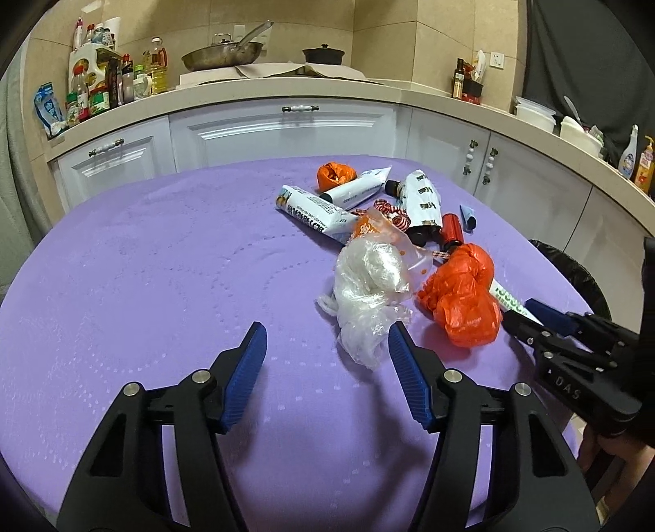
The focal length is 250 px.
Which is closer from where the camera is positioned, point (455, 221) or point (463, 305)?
point (463, 305)

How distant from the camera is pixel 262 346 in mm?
112

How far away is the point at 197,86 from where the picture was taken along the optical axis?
1.575 feet

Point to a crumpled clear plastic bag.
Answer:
(369, 286)

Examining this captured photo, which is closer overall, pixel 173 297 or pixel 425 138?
pixel 173 297

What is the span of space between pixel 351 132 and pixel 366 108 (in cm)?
10.8

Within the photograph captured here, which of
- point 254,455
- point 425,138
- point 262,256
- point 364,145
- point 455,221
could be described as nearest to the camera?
point 254,455

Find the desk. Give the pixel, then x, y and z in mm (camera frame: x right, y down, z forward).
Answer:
(163, 262), at (-158, -3, 203)

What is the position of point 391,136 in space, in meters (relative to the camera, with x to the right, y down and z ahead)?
(0.246, -0.510, 0.896)

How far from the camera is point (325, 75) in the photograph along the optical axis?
0.666 meters

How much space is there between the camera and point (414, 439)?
0.348 feet

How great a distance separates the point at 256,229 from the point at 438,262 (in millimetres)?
183

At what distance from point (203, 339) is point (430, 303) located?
15.9 cm

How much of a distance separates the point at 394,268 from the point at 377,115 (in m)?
0.874

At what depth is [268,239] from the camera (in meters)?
0.238

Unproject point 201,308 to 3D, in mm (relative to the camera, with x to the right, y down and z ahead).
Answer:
(-94, 32, 167)

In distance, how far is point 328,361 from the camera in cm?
14.4

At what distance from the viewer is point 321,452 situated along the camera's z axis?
10.1 cm

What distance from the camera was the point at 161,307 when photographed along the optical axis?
16.3 cm
